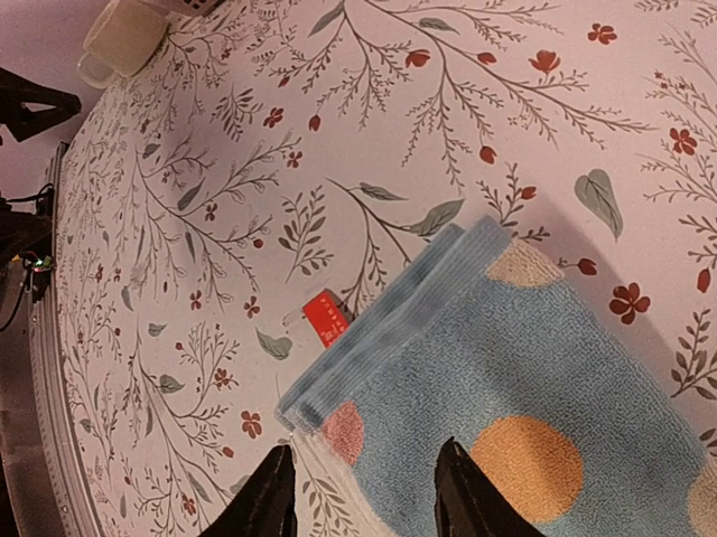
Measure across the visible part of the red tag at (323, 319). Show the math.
True span ≈ 1.6 cm
Opposite edges: (313, 326), (339, 310)
Span in pixels = √((339 − 313)² + (326 − 310)²) = 31 px
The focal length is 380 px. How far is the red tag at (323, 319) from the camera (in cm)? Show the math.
Depth = focal length × true span / span in pixels = 380 × 1.6 / 31 = 19.6 cm
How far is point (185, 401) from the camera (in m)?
0.230
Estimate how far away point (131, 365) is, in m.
0.269
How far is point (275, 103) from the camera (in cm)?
24.8
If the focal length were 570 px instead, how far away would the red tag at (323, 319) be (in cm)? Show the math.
Depth = focal length × true span / span in pixels = 570 × 1.6 / 31 = 29.4 cm
